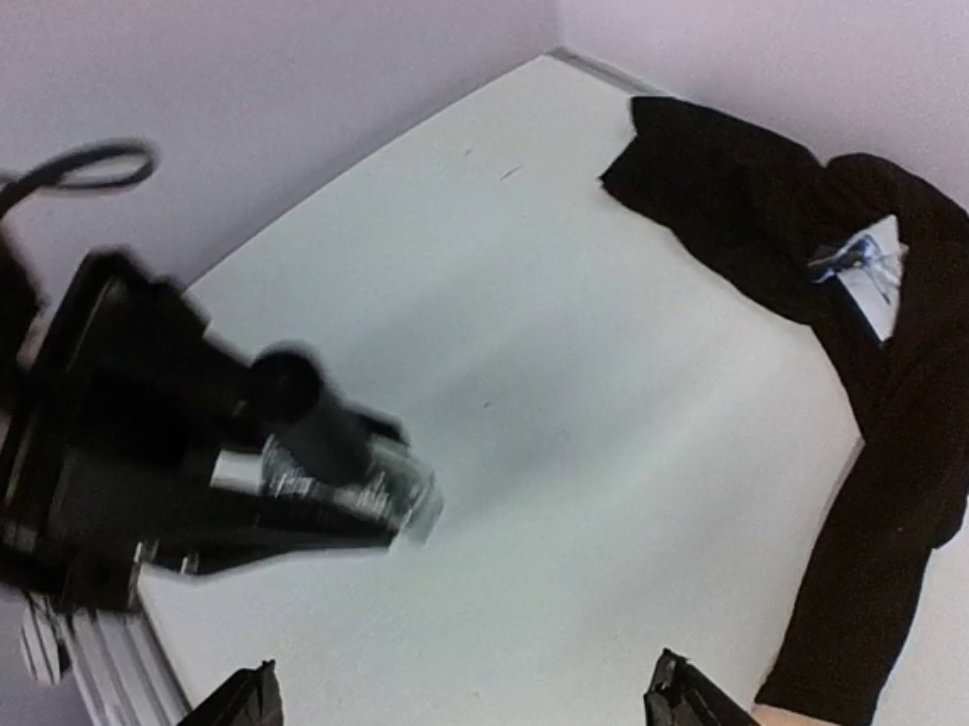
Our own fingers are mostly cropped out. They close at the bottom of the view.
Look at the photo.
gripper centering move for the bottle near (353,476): 2.6 centimetres to the left; 1.9 centimetres up
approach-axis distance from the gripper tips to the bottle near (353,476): 4.1 centimetres
